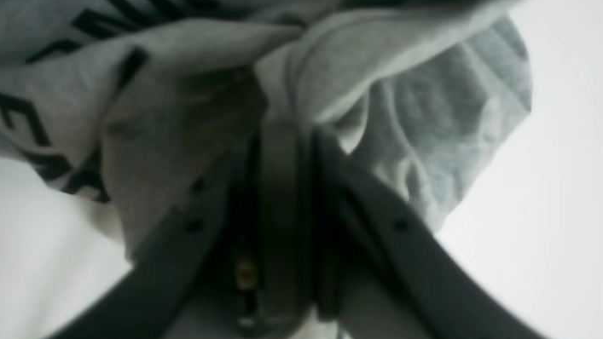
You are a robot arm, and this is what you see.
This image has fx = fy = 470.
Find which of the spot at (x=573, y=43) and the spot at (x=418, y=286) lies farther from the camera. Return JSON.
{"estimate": "spot at (x=573, y=43)"}

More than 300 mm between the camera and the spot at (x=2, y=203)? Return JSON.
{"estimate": false}

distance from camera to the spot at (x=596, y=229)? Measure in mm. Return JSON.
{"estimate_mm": 281}

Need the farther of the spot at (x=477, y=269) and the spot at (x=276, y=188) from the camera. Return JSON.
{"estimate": "spot at (x=477, y=269)"}

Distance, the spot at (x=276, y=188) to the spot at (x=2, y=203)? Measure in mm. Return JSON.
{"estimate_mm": 157}

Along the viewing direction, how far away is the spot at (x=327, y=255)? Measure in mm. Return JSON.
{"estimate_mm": 99}

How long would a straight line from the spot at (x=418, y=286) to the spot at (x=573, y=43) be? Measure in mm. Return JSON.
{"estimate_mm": 267}

